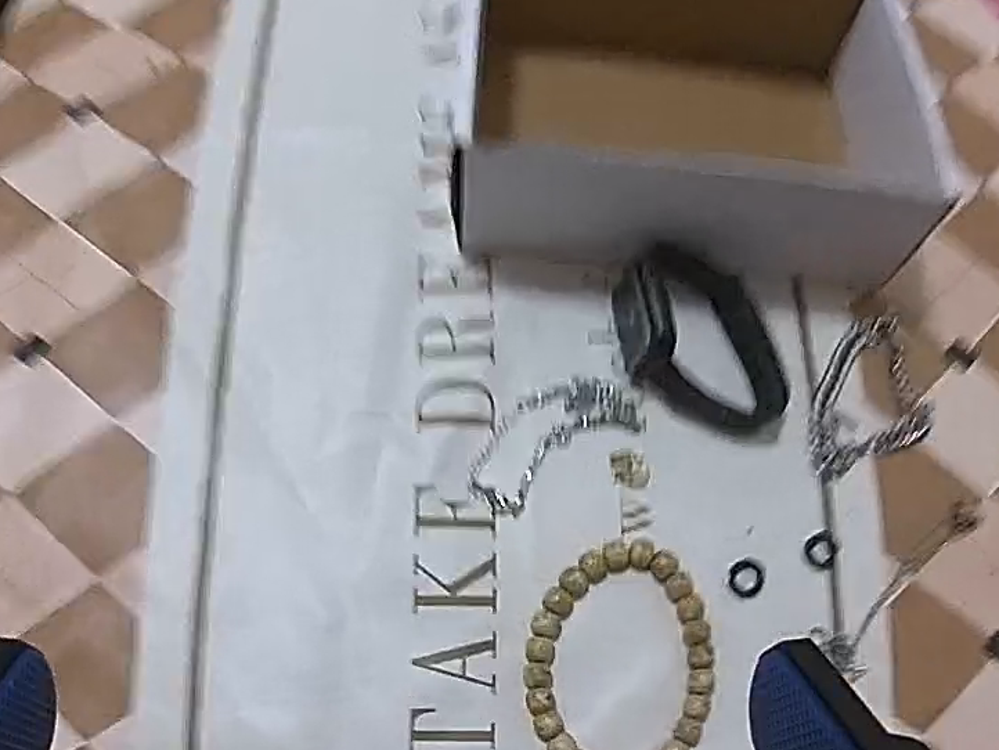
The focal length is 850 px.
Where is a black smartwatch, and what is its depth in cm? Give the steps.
Pixel: (639, 298)
Endpoints: (647, 252), (739, 435)
Span in pixels = sqrt((739 - 647)^2 + (435 - 252)^2) = 205 px
Actual span: about 7.5 cm
Distance = focal length * actual span / span in pixels = 850 * 7.5 / 205 = 31.1 cm
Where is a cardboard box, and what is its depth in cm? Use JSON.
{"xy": [747, 110], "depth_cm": 34.3}
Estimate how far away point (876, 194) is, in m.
0.238
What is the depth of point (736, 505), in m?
0.286
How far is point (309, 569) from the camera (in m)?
0.289
